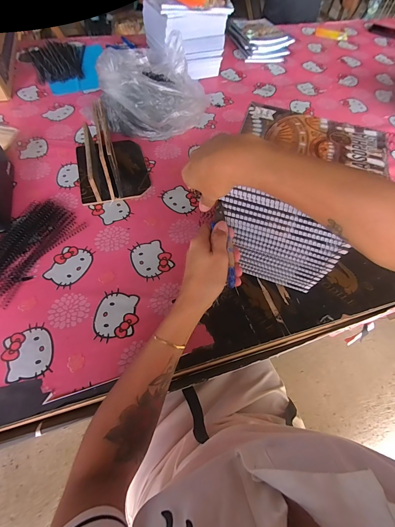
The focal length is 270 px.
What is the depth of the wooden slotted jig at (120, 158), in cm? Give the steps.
Opposite edges: (99, 98), (98, 204)
Physical size: about 23.1 cm
Size in the image = sqrt((99 - 98)^2 + (204 - 98)^2) = 106 px
Depth = focal length * physical size / size in the image = 270 * 23.1 / 106 = 58.8 cm
